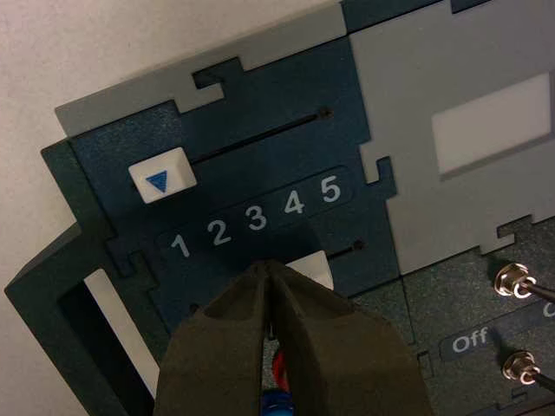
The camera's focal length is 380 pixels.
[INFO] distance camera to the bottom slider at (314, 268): 15 centimetres
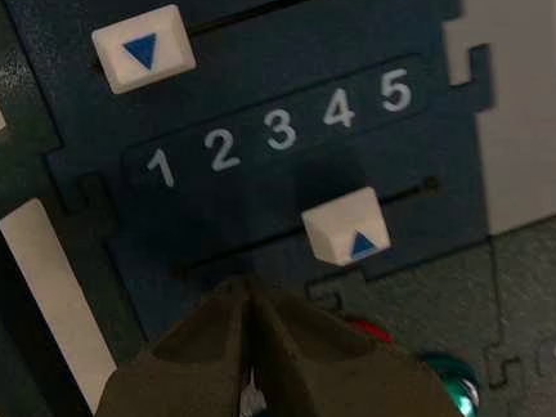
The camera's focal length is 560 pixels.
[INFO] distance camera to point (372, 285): 16 centimetres
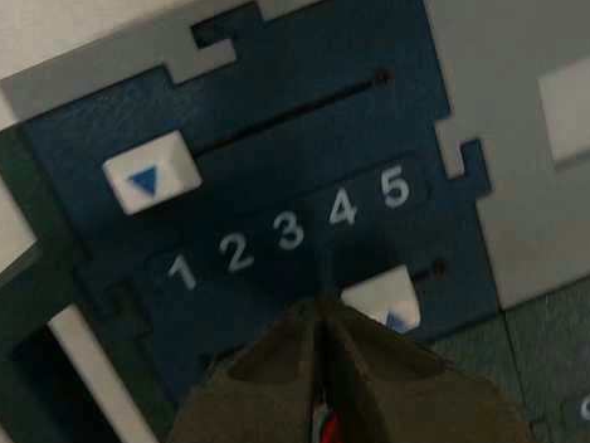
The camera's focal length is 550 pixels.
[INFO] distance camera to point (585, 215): 15 centimetres
